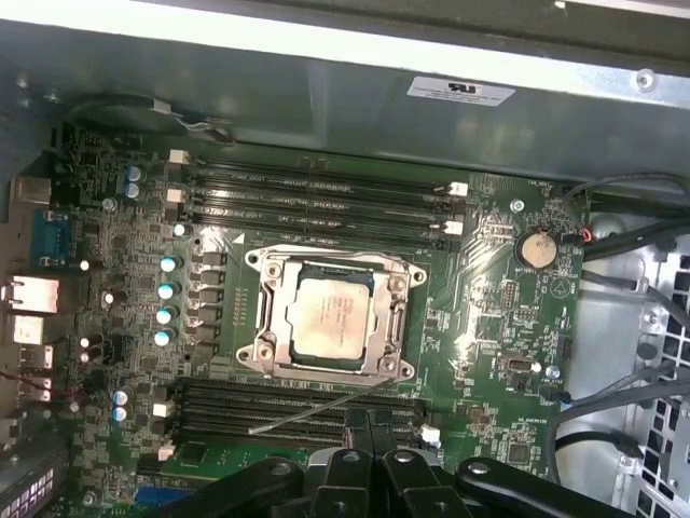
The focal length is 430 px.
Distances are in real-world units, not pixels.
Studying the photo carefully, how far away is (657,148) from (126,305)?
0.265 m

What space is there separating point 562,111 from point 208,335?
0.648 feet

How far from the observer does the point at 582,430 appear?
26.7 cm

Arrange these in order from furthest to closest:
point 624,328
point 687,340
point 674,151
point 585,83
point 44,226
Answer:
point 624,328
point 687,340
point 44,226
point 674,151
point 585,83

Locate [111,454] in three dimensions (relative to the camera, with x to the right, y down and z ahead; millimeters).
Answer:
(-134, 111, 246)

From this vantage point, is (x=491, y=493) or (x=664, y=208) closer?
(x=491, y=493)

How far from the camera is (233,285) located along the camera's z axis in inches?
9.51

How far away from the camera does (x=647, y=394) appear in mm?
194

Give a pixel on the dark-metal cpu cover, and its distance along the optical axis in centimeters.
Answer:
(272,323), 23.9 centimeters

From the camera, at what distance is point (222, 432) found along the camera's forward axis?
0.245 metres

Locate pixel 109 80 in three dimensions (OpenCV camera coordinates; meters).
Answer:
(-0.090, -0.071, 0.164)

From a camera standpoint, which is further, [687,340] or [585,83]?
[687,340]

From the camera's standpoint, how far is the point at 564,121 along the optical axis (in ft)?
0.481

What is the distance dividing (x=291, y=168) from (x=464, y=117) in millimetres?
108

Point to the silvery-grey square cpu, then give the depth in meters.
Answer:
(328, 321), 0.237 meters

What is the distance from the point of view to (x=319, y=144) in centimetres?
22.4

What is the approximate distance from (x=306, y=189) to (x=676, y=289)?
0.230 m

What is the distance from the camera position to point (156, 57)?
5.49 inches

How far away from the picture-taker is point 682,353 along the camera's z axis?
0.817 feet
